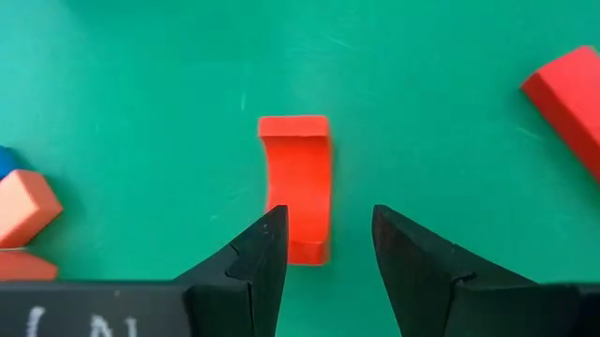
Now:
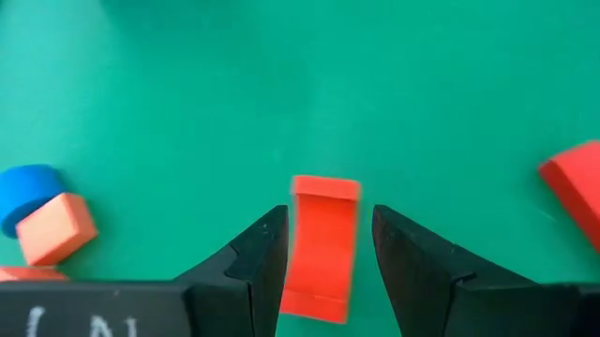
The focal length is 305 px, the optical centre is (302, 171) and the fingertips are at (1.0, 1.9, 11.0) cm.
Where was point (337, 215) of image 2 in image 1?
[308, 154]
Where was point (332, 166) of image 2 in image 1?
[299, 103]
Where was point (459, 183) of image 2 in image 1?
[438, 108]
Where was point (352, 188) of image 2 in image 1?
[321, 124]
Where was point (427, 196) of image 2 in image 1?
[404, 125]
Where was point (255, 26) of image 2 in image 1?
out of view
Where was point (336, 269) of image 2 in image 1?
[312, 210]
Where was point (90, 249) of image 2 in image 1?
[56, 228]
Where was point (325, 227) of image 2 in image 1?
[295, 166]
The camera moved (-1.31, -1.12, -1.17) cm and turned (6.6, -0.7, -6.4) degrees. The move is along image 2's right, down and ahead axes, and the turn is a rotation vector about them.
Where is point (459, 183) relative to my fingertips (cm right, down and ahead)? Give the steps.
In image 1: (438, 108)
Lens distortion: small
Corrected for the turn = (438, 108) rotated by (-6.6, 0.7, 6.4) degrees = (445, 159)
Shift in y = 159 - 183 = -24 px
Pixels from centre = 159 - 171 = -12 px
Depth = (focal length * move down - pixels from centre * move ahead) / shift = (305 * (-1.12) - (-12) * (-1.17)) / (-24) = (-341.6 - 14.04) / (-24) = -355.64 / (-24) = 14.8 cm
Right of the camera = (x - centre x) * depth / focal length = (459 - 302) * 14.8 / 305 = 7.6 cm
Down from the camera = (y - centre y) * depth / focal length = (183 - 171) * 14.8 / 305 = 0.6 cm
Offset = (right, down, depth) - fingertips = (7.6, 0.6, 14.8) - (1.0, 1.9, 11.0) = (6.6, -1.3, 3.8) cm
Between the fingers? no
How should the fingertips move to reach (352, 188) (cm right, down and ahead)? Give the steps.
In image 1: (321, 124)
Lens distortion: small
Corrected for the turn = (321, 124) rotated by (-6.6, 0.7, 6.4) degrees = (328, 162)
Shift in y = 162 - 188 = -26 px
Pixels from centre = 162 - 171 = -9 px
Depth = (focal length * move down - pixels from centre * move ahead) / shift = (305 * (-1.12) - (-9) * (-1.17)) / (-26) = (-341.6 - 10.53) / (-26) = -352.13 / (-26) = 13.5 cm
Right of the camera = (x - centre x) * depth / focal length = (352 - 302) * 13.5 / 305 = 2.2 cm
Down from the camera = (y - centre y) * depth / focal length = (188 - 171) * 13.5 / 305 = 0.8 cm
Offset = (right, down, depth) - fingertips = (2.2, 0.8, 13.5) - (1.0, 1.9, 11.0) = (1.2, -1.1, 2.5) cm
Between the fingers? no
